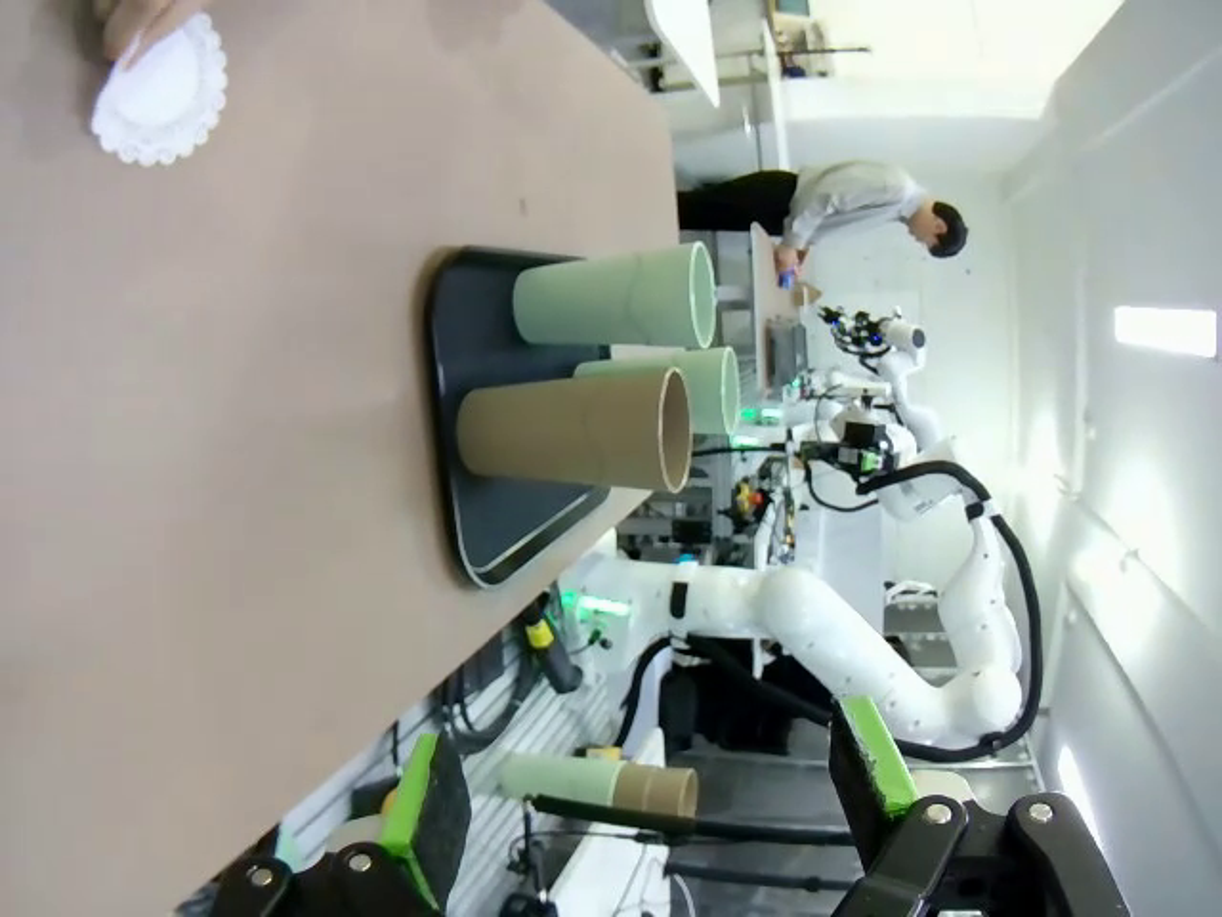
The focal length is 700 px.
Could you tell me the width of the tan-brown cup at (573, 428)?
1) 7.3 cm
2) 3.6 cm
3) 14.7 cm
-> 1
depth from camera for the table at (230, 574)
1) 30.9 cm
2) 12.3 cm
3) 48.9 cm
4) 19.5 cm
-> 1
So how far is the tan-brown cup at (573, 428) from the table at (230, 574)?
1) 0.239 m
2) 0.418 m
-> 1
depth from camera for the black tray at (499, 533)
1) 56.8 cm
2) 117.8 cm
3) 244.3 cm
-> 1
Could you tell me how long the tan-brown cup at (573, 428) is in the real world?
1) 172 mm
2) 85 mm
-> 1
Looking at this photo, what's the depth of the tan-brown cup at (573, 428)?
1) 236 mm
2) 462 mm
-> 2
